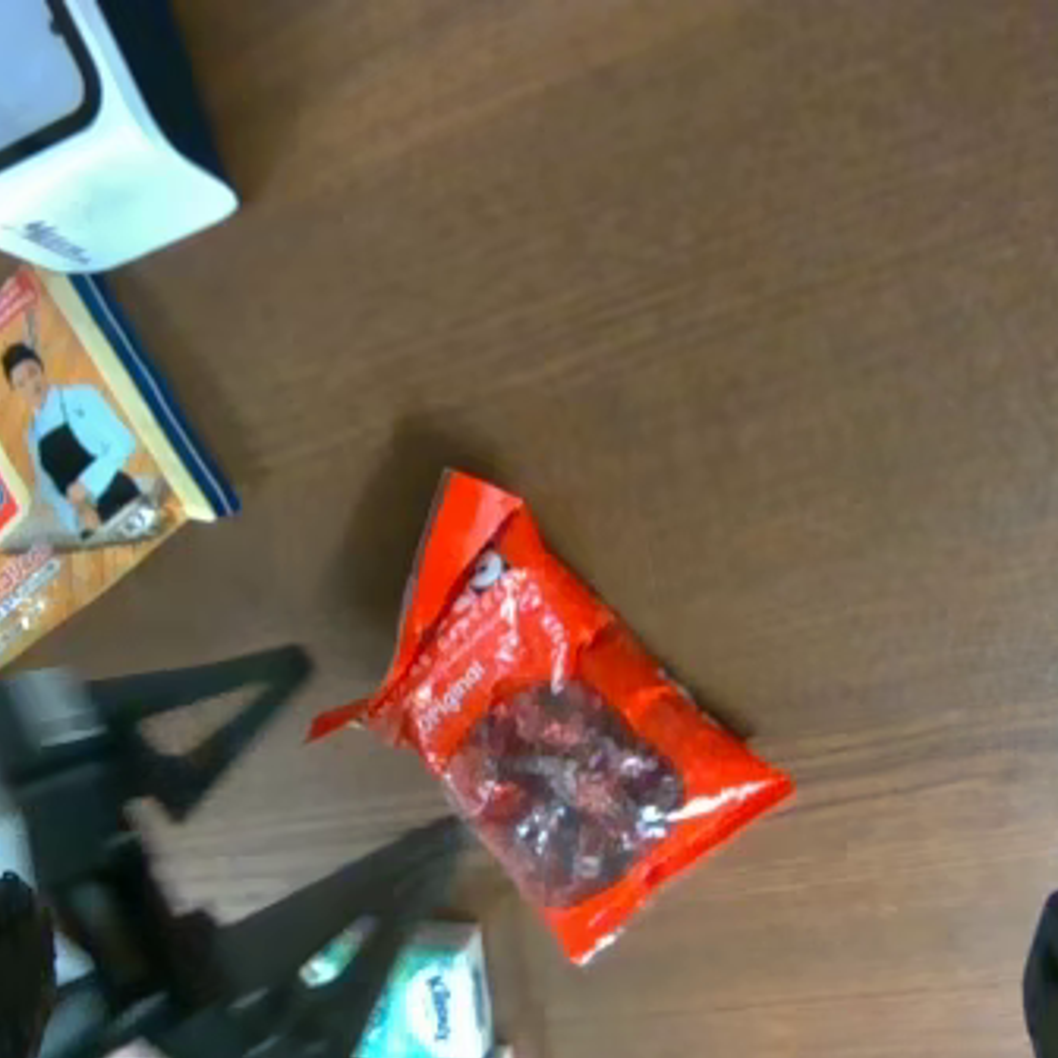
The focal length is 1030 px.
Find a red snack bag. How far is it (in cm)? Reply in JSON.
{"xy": [602, 785], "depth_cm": 35.6}
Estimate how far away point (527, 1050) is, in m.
0.416
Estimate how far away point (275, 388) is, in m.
0.408
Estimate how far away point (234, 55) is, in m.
0.394
